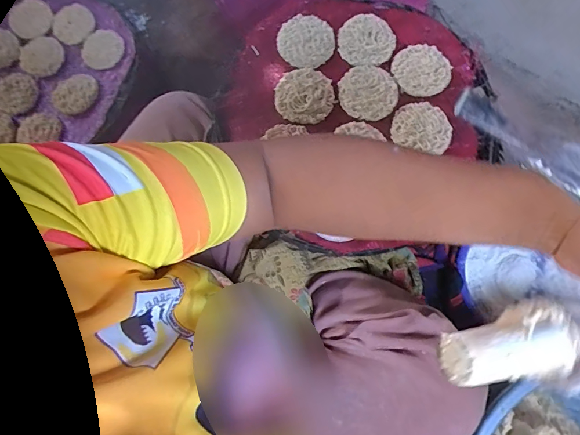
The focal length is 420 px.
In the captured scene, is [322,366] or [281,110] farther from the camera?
[281,110]

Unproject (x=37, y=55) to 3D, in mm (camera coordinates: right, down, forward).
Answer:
(-426, -272, 701)

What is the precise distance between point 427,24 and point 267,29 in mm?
219

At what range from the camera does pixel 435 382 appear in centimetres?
44.9

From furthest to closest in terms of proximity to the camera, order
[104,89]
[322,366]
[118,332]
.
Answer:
[104,89]
[322,366]
[118,332]

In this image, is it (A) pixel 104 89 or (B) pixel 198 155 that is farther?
(A) pixel 104 89

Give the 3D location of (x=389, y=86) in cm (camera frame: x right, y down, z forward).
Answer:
(13.1, -17.2, 54.8)

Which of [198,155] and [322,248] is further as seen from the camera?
[322,248]

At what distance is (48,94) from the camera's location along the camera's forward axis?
68.2cm

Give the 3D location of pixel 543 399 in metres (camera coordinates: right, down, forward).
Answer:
(0.358, 0.256, 0.586)

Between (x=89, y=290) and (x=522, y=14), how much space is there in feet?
2.59

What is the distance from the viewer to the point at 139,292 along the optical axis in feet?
0.79

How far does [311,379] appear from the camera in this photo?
451 millimetres

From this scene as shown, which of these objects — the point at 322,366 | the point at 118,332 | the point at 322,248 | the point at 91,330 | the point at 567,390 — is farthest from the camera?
the point at 322,248

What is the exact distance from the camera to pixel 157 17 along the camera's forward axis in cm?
81.6

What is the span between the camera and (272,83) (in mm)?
555

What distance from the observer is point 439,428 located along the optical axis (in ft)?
1.50

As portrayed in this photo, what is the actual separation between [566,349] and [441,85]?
37.8cm

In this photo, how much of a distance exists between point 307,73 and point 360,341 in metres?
0.35

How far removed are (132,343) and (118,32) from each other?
66.7 cm

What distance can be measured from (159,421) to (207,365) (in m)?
0.06

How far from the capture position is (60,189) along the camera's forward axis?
22.3 cm

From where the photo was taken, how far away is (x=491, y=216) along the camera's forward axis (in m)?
0.24
